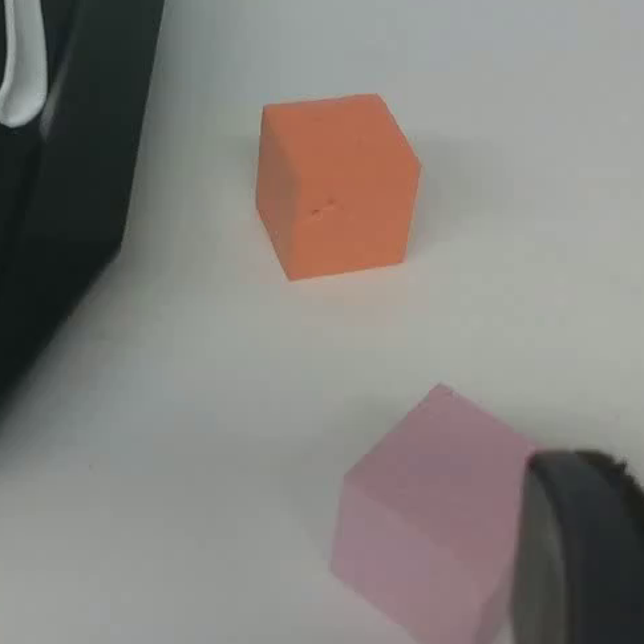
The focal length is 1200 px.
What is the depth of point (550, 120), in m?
0.397
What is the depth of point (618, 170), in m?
0.377
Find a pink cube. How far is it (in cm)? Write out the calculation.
Position in the image: (430, 522)
Edges: (384, 612), (504, 424)
Apparent size = sqrt((504 - 384)**2 + (612 - 424)**2) = 223 px
Physical size ~ 4.8 cm
Depth = focal length * physical size / apparent size = 1200 * 4.8 / 223 = 25.8 cm
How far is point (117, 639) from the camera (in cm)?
25.9
